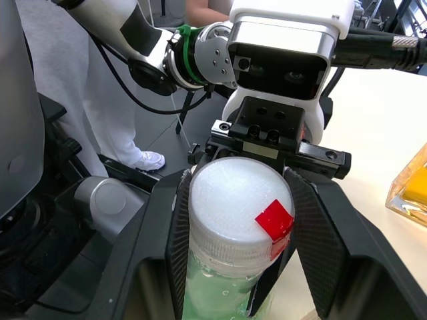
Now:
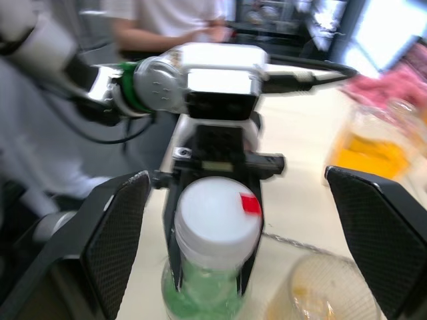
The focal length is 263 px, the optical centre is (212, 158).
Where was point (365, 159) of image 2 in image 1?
out of view
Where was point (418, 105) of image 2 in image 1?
out of view
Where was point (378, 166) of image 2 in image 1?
out of view
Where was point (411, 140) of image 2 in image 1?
out of view
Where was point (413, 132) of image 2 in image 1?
out of view
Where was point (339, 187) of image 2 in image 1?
on the gripper
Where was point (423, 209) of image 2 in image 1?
on the gripper
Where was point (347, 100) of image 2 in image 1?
out of view
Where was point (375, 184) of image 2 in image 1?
on the gripper
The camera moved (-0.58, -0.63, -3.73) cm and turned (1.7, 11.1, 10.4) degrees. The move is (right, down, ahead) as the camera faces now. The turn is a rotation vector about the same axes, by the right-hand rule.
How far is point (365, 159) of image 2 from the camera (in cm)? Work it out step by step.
In image 1: out of view, so can't triangulate
Depth by eye ≈ 34.5 cm
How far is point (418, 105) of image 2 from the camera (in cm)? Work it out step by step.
In image 1: out of view, so can't triangulate
Depth by eye ≈ 53.8 cm
